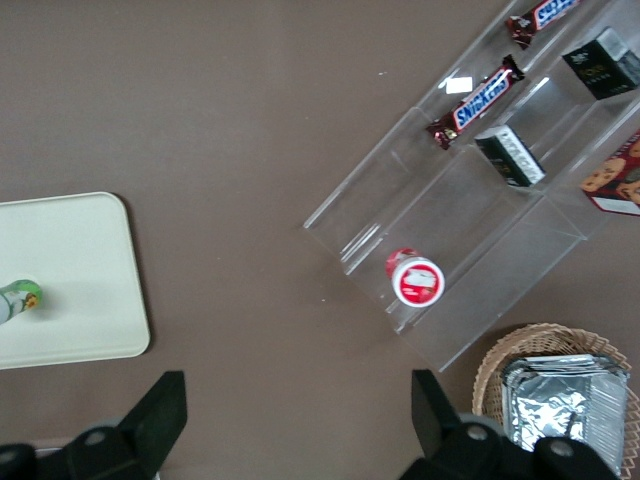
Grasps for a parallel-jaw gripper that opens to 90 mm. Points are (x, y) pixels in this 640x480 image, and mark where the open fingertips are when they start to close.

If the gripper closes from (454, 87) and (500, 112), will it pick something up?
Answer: Yes

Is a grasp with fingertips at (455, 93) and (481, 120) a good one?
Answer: No

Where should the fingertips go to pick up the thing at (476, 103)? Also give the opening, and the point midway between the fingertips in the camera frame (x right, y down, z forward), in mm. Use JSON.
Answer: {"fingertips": [[441, 100], [499, 111]], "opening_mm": 84, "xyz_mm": [203, -187, 533]}

